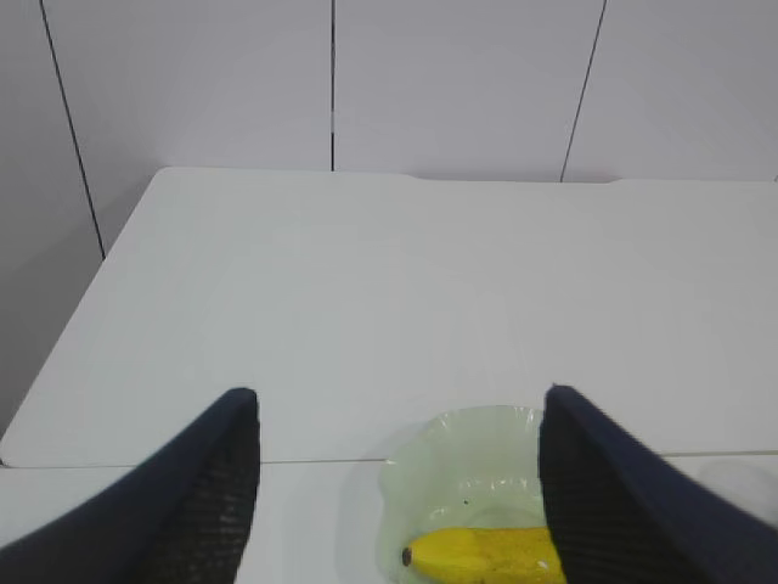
[request] What's the fingertip-to-target distance if the target is the banana at pixel column 486, row 554? Reply in plain English.
[reply] It measures 34.0 cm.
[request] What's the fingertip-to-target distance if the target is the plate at pixel column 462, row 444? Reply in plain English.
[reply] It measures 39.0 cm.
